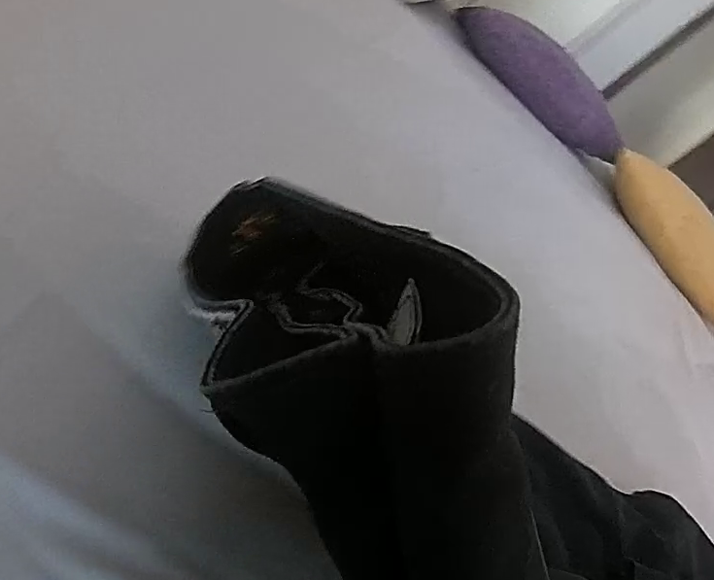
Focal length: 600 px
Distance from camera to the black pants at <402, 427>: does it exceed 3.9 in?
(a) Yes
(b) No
b
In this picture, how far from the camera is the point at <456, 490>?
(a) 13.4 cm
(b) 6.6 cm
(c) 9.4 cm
b
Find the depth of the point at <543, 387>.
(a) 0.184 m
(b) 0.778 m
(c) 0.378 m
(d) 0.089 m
c
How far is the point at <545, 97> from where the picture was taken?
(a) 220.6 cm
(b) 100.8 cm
b
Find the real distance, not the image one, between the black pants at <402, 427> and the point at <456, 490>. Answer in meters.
0.011 m
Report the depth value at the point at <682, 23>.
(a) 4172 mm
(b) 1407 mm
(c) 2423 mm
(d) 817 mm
c
